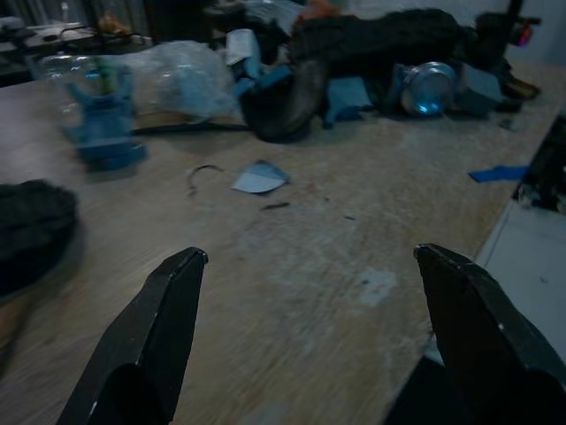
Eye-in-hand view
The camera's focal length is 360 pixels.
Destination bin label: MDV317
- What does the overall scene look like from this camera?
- A dimly lit, cluttered work surface is seen between two dark gripper fingers. Assorted items are heaped along the far side, including crumpled clear plastic and dark objects. The middle is mostly clear apart from a few small scraps.
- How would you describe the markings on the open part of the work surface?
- Blotchy, with pale worn patches
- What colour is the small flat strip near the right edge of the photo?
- Blue
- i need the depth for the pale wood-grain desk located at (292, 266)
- Maybe 24.9 centimeters.
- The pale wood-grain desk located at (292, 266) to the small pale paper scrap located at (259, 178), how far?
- Best guess: 12.0 centimeters.
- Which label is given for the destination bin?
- The destination bin's label is MDV317.
